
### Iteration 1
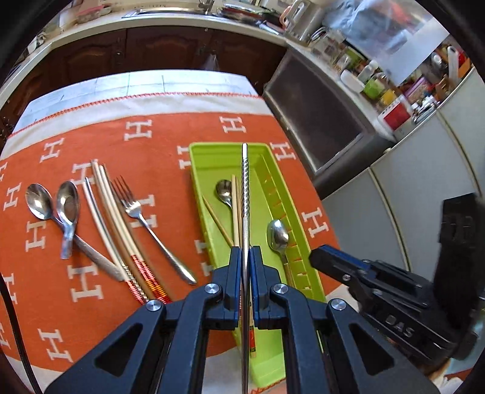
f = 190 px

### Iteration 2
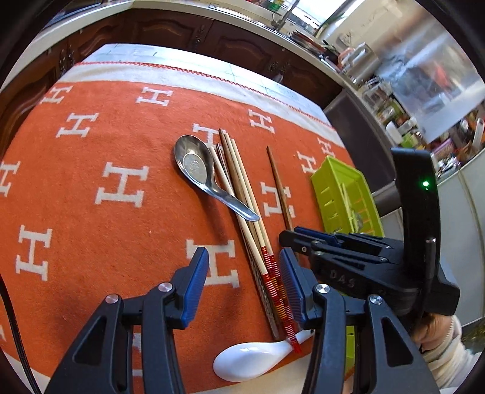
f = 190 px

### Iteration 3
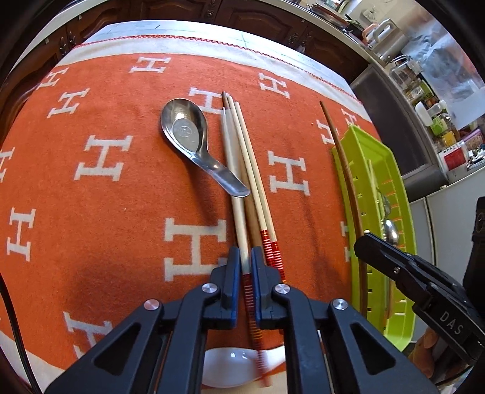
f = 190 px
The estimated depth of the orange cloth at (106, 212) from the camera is 11.1 cm.
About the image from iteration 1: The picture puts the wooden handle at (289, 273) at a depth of 23.4 cm.
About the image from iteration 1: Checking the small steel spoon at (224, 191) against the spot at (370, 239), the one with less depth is the small steel spoon at (224, 191).
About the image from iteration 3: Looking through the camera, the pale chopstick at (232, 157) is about 15.7 cm away.
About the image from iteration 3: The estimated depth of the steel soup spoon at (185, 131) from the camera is 14.9 cm.
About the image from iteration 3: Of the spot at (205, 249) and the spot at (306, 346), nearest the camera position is the spot at (306, 346).
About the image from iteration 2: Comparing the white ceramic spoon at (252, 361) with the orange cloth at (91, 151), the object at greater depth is the orange cloth.
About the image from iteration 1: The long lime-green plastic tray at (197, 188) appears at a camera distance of 19.8 cm.
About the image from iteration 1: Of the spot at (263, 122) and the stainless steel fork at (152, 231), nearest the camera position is the stainless steel fork at (152, 231).
